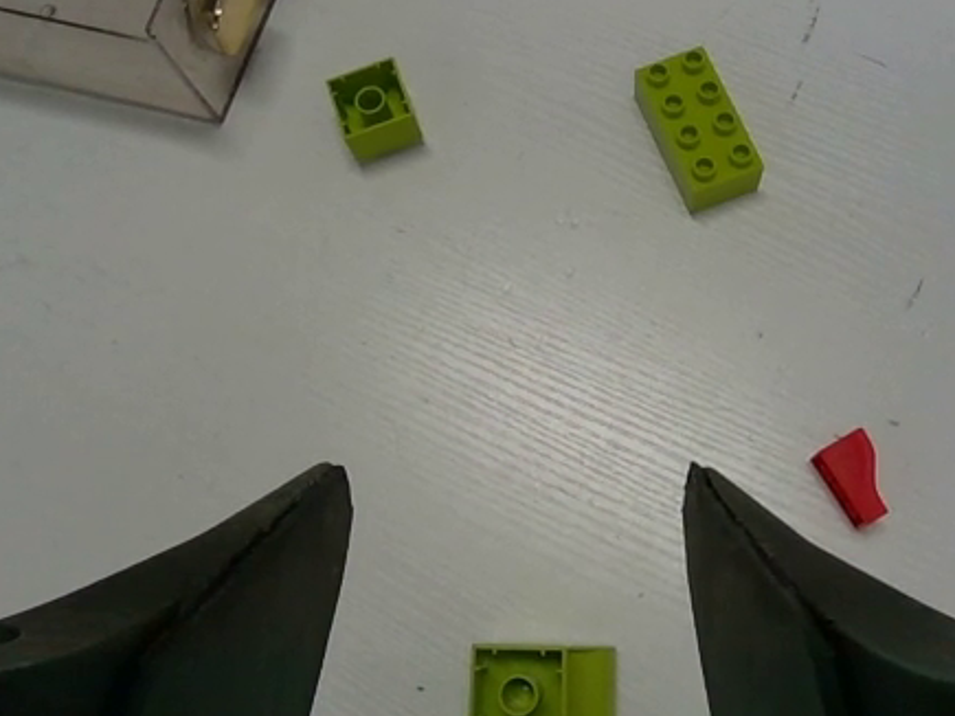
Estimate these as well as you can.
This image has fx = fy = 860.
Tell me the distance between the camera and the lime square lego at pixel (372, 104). 15 inches
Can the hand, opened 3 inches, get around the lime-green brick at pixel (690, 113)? yep
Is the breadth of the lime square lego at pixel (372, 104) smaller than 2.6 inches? yep
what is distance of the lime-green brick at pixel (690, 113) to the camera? 14 inches
